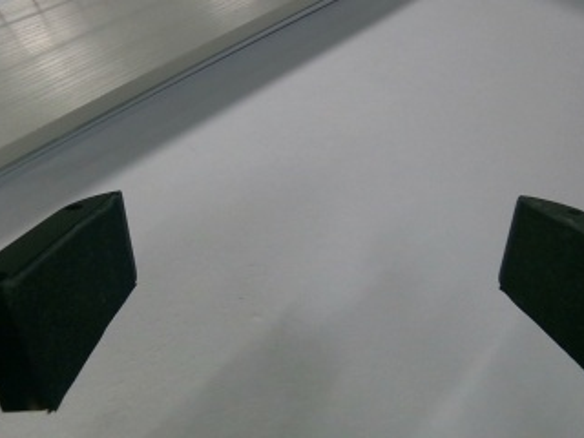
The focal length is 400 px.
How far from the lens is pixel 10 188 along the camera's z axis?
0.191m

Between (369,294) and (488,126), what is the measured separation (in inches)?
4.80

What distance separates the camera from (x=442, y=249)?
0.165 m

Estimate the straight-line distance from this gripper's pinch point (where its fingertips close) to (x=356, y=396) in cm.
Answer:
6.1

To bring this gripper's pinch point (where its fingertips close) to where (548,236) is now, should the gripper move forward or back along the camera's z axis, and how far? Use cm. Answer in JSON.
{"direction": "back", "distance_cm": 3.0}

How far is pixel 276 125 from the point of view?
214 mm

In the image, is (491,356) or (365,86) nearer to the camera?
(491,356)

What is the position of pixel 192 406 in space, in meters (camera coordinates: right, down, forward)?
(-0.033, 0.062, 0.130)

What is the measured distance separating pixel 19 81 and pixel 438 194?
235 millimetres

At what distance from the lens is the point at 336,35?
0.267 meters

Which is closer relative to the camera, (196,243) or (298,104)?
(196,243)

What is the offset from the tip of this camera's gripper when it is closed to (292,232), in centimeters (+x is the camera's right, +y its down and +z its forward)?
(-0.9, 0.4, 6.0)

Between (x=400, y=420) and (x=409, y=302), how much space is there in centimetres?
4.2

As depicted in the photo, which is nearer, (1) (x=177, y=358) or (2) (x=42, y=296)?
(2) (x=42, y=296)

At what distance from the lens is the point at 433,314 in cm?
14.8

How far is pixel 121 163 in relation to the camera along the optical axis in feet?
0.655

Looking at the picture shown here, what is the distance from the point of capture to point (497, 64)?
0.799 feet

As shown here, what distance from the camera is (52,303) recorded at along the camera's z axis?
0.067 m

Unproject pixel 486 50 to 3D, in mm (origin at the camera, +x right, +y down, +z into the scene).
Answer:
(125, -108, 253)

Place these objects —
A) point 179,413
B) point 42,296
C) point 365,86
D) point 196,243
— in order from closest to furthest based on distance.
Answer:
point 42,296 → point 179,413 → point 196,243 → point 365,86

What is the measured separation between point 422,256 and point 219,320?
8.5cm

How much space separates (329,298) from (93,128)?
0.160 metres

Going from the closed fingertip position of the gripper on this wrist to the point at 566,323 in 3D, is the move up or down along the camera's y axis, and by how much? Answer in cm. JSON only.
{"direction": "down", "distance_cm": 1.9}

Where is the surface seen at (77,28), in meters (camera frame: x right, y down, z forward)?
(-0.139, -0.124, 0.255)

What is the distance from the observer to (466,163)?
19.4cm

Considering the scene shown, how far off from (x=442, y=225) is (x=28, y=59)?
0.826ft

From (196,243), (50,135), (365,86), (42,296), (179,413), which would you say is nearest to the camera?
(42,296)
